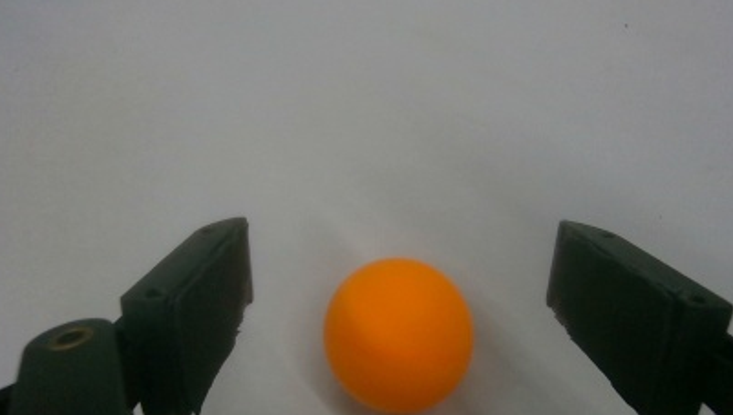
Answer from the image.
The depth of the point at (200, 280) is 3 inches.
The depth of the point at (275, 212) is 6 inches.
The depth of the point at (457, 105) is 7 inches.
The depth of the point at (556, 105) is 7 inches.
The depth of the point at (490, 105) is 7 inches.
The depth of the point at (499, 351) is 5 inches.
